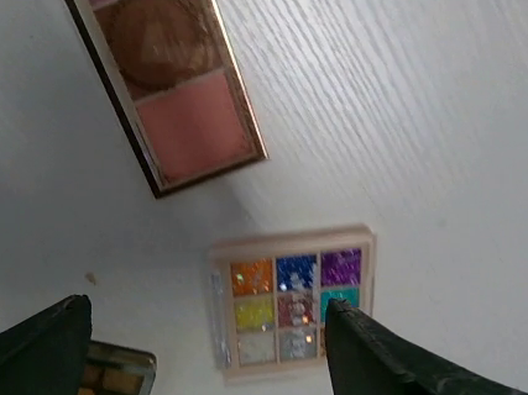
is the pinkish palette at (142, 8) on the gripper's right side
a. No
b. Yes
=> a
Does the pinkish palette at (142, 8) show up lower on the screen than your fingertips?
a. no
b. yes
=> a
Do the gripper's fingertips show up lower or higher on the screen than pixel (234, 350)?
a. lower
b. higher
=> b
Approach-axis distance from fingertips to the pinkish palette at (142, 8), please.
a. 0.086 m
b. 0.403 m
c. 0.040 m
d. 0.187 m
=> a
